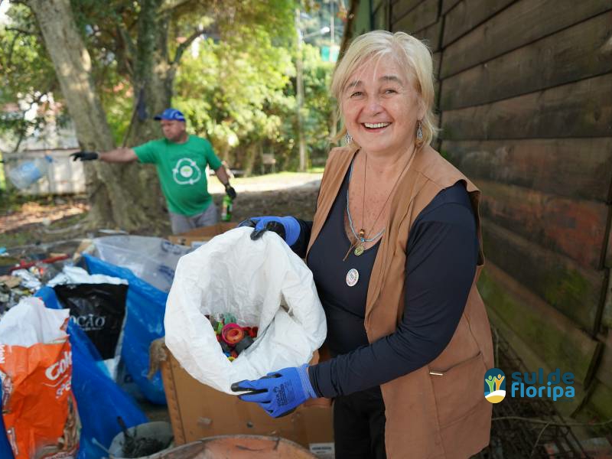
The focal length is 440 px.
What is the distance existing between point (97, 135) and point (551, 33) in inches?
223

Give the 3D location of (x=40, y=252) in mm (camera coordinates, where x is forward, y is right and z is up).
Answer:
(3813, -2250, -192)

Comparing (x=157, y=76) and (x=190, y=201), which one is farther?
(x=157, y=76)

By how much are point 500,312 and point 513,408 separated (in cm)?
62

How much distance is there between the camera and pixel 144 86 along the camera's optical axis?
25.9 ft

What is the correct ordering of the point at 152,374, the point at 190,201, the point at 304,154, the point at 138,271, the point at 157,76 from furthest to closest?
1. the point at 304,154
2. the point at 157,76
3. the point at 190,201
4. the point at 138,271
5. the point at 152,374

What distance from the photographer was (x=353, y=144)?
1659 millimetres

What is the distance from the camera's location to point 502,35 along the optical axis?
2522 millimetres

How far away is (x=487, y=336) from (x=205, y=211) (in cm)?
371

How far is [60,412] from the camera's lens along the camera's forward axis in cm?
195

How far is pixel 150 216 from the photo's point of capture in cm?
745

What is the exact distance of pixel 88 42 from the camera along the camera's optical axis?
26.4 feet

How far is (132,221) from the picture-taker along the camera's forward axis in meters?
6.82

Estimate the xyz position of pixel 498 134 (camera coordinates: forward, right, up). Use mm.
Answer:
(2656, 1159, 574)

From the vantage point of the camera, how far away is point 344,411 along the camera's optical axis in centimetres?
167

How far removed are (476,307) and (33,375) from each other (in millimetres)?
1764

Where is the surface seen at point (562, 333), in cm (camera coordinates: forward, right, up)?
(203, 119, -48)

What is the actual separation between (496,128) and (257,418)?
2.14 m

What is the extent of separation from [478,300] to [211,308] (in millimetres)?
900

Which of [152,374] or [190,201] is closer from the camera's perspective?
[152,374]

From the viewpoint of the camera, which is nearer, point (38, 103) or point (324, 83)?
point (38, 103)

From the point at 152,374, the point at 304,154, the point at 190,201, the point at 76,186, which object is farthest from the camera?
the point at 304,154

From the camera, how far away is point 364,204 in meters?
1.50
